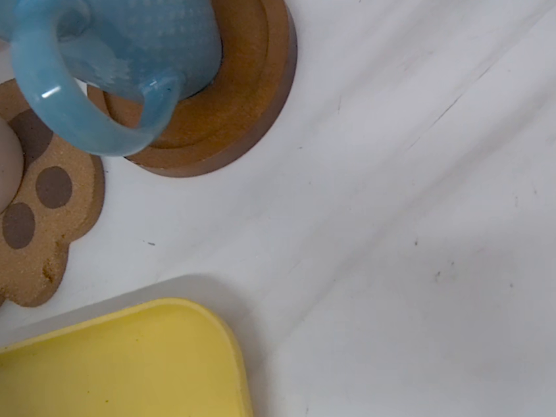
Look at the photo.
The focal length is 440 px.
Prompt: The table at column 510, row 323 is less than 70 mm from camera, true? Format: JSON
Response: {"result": false}

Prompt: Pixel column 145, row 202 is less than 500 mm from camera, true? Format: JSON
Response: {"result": true}

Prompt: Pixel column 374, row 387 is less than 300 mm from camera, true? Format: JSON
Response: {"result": true}

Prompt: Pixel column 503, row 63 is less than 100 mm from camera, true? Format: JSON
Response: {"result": false}

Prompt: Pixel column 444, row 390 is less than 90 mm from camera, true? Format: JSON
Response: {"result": false}

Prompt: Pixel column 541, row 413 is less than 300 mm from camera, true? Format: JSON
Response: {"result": true}

